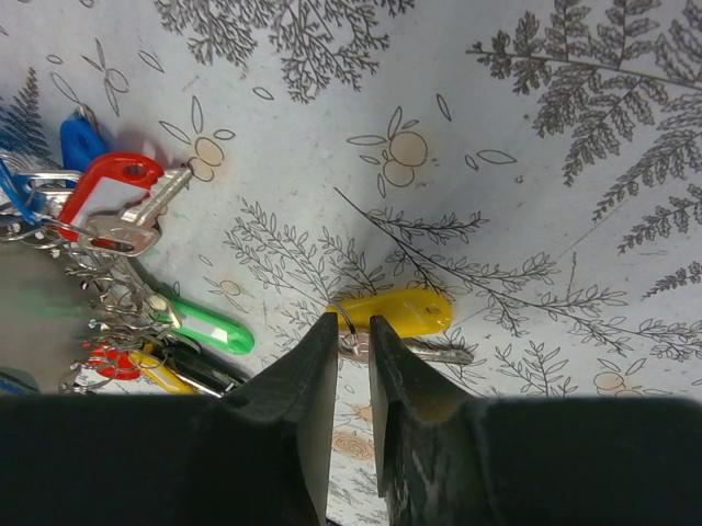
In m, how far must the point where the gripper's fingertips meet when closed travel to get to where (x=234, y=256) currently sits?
0.049

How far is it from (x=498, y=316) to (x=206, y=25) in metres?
0.117

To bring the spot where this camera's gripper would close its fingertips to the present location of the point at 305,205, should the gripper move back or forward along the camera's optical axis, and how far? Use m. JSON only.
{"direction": "back", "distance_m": 0.018}

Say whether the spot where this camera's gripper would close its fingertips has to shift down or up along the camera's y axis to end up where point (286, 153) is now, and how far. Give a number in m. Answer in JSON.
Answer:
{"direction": "up", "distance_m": 0.051}

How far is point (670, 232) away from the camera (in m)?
0.105

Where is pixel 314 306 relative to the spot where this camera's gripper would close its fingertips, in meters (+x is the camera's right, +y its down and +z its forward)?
(-0.014, -0.004, 0.011)

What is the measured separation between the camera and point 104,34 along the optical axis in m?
0.113

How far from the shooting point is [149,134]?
13.0 cm

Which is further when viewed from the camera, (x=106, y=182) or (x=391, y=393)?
(x=106, y=182)

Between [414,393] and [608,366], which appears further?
[608,366]

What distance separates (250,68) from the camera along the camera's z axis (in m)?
0.108

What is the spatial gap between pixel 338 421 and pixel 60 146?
0.539ft

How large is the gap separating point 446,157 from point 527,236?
3.2 cm

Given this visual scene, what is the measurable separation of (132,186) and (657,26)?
14.0cm

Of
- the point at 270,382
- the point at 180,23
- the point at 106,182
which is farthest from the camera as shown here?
the point at 106,182

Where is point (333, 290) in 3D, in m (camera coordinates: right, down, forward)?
(-0.007, 0.008, 0.152)

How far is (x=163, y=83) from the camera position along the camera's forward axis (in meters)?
0.118

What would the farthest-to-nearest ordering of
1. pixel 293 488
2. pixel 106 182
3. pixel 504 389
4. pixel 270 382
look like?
pixel 504 389
pixel 106 182
pixel 270 382
pixel 293 488

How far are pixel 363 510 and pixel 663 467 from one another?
0.950 feet

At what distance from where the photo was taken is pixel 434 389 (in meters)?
0.080

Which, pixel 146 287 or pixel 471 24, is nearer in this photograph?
pixel 471 24

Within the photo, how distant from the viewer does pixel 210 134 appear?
4.90 inches

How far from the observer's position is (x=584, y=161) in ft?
0.328

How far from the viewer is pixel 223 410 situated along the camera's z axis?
0.116 ft

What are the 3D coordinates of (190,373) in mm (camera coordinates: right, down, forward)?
(-81, 52, 211)

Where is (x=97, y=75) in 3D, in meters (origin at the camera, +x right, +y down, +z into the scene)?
(-0.074, -0.055, 0.122)

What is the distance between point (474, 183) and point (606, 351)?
7.3 centimetres
